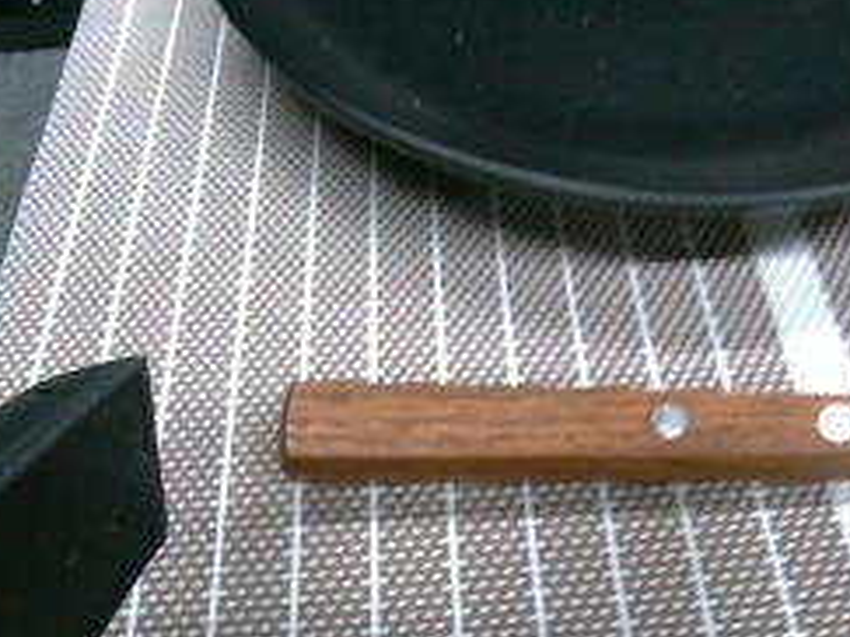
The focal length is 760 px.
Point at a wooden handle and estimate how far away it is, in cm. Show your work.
Location: (404, 432)
Edges: (589, 390), (589, 477)
Apparent size = 477 - 390 = 87 px
Actual size: about 1.4 cm
Depth = focal length * actual size / apparent size = 760 * 1.4 / 87 = 12.2 cm
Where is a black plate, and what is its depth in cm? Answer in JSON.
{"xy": [638, 75], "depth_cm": 17.0}
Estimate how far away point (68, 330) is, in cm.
14.7
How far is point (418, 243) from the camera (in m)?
0.155
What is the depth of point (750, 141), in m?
0.154
